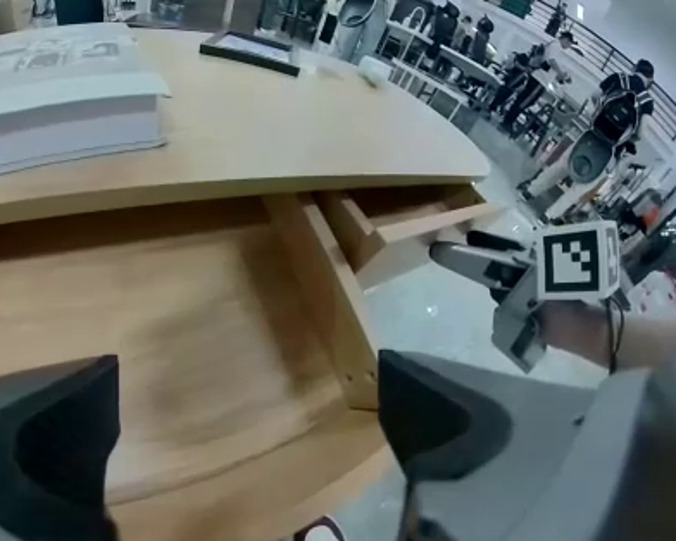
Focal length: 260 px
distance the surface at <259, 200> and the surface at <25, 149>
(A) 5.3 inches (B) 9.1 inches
(B)
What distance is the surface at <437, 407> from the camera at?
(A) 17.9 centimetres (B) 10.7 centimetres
(B)
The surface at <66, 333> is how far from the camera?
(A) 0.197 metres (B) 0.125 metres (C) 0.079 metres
(B)
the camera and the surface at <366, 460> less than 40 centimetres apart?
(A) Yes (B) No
(A)
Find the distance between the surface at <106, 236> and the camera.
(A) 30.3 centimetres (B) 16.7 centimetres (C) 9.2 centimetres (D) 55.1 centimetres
(B)
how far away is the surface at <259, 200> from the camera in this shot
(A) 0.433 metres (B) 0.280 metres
(B)
